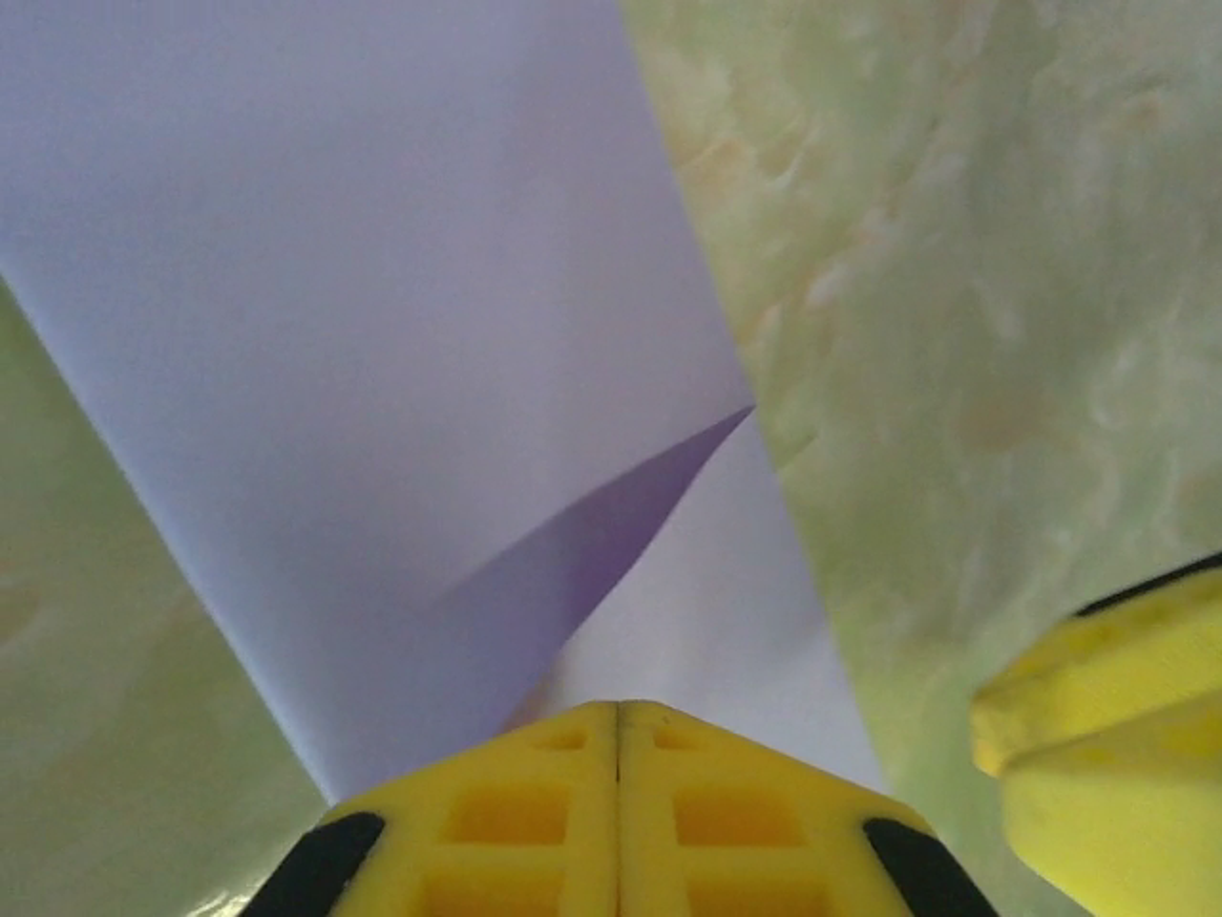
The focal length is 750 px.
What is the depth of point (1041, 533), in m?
0.215
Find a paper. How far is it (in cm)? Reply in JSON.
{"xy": [354, 266], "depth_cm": 10.3}
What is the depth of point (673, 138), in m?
0.135
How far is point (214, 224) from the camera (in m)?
0.093
